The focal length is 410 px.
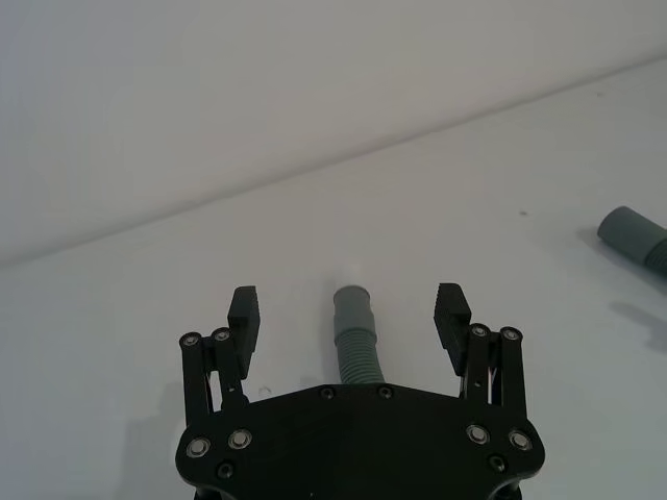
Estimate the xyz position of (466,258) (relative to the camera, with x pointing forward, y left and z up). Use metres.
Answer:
(0.308, -0.101, -0.006)

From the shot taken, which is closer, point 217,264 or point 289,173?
point 217,264

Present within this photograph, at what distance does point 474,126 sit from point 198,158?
30.2 centimetres

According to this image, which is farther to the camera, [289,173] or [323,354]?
[289,173]

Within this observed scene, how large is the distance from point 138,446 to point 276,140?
10.69 inches

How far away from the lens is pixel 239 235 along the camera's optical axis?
1.091 feet

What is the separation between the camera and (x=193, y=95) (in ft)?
1.07

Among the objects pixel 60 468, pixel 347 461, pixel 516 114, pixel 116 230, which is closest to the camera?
pixel 347 461

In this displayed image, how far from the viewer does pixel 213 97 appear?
1.093 ft

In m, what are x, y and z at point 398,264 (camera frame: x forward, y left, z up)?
(0.306, -0.049, -0.009)

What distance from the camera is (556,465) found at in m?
0.20

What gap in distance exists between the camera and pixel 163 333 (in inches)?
10.96

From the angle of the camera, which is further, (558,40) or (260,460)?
(558,40)

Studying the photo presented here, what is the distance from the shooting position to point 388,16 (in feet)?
1.19

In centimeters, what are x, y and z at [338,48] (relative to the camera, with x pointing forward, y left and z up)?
(35.6, -0.5, 17.7)

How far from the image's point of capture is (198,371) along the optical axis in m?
0.13

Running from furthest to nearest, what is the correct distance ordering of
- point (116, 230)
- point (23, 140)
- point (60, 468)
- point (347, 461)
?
point (116, 230) → point (23, 140) → point (60, 468) → point (347, 461)

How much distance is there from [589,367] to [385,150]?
0.27 m

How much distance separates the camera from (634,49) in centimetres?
57.4

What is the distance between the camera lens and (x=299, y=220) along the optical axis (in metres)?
0.34

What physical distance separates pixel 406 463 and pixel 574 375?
190 mm

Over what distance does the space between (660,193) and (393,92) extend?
0.869 ft

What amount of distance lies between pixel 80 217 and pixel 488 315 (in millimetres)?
333
